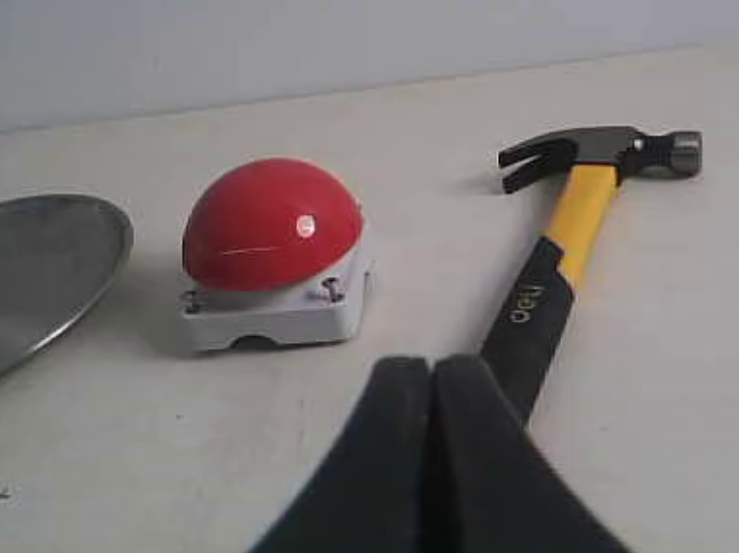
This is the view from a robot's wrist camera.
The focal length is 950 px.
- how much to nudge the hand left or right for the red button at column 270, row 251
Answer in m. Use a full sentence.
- The lateral move that lines the hand up with the red button at column 270, row 251 is 0.070 metres to the left.
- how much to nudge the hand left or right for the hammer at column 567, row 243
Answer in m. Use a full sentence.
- The lateral move that lines the hand up with the hammer at column 567, row 243 is 0.072 metres to the right.
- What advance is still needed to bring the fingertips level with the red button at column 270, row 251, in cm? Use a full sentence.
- The approach-axis offset between the TCP and the red button at column 270, row 251 is 30.7 centimetres.
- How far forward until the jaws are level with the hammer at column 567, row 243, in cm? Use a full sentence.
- The gripper's remaining advance to be level with the hammer at column 567, row 243 is 31.8 centimetres.
